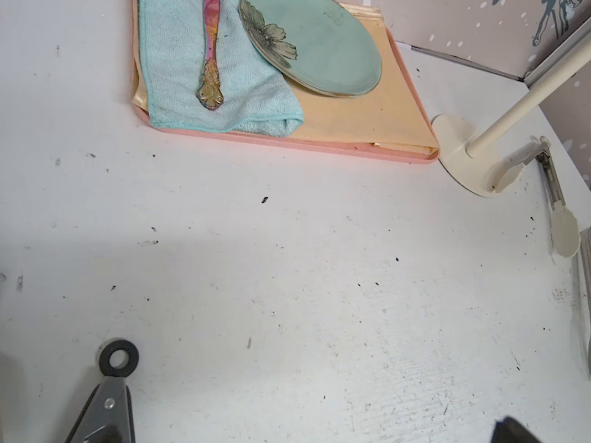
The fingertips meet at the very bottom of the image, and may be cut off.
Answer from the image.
Question: I want to know the distance between the gripper fingertips and the blue cloth @ <259, 107>. Give it in inches.
Answer: Something like 12.2 inches.

